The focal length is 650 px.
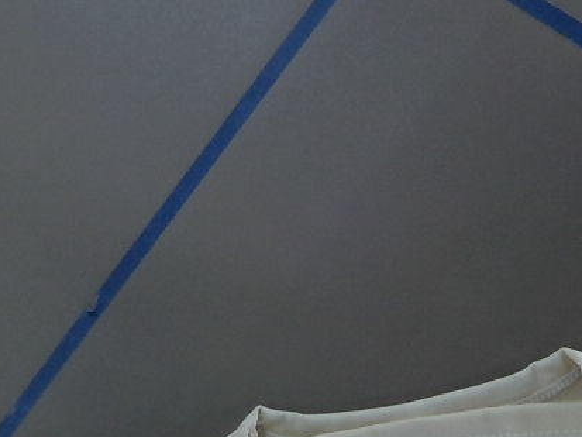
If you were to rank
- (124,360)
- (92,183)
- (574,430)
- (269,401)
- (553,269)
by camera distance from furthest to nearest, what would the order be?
(92,183), (124,360), (269,401), (553,269), (574,430)

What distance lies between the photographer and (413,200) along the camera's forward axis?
0.32 meters

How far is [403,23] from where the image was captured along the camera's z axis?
1.102 feet

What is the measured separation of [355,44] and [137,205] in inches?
5.77

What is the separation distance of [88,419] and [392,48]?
9.86 inches

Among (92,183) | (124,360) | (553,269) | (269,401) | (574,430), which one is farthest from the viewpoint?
(92,183)

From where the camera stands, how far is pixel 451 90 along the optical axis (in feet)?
1.06

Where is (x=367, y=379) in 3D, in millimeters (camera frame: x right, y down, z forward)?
(37, 79, 315)

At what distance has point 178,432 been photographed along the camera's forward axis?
1.095ft

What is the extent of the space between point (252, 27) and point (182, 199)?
0.334ft

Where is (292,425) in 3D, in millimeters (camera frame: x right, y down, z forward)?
(1, 101, 317)

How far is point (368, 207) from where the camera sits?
327mm

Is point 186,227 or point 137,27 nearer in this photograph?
point 186,227

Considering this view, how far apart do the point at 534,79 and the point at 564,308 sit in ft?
0.36

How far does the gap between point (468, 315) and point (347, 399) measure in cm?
7.2

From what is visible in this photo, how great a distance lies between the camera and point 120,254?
0.36m

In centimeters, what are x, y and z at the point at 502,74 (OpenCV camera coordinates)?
(10.4, -7.1, 31.7)

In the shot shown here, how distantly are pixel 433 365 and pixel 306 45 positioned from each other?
0.18 meters

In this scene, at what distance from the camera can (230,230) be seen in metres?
0.35

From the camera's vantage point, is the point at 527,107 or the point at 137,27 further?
the point at 137,27

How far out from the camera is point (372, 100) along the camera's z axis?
1.099 ft

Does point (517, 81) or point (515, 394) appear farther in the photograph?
point (517, 81)

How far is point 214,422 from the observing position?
0.33 m
